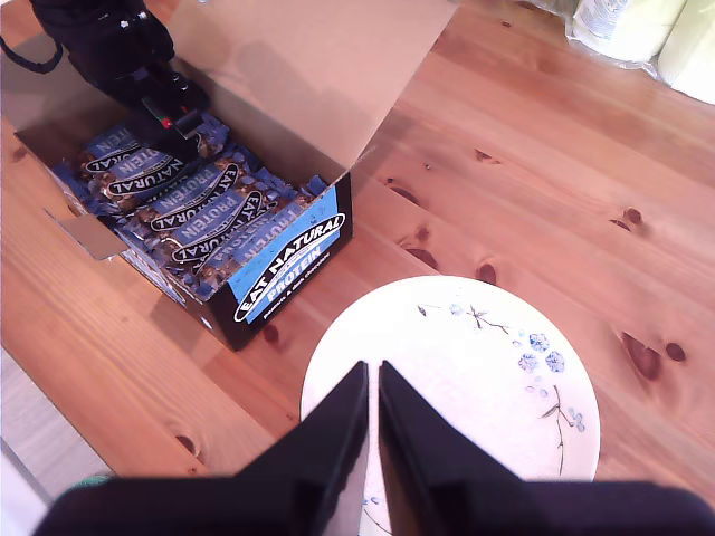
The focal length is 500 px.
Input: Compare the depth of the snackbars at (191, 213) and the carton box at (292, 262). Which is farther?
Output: snackbars
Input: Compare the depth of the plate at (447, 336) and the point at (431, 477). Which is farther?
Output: plate at (447, 336)
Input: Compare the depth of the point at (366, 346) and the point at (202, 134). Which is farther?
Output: point at (202, 134)
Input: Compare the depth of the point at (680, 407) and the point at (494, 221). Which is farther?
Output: point at (494, 221)
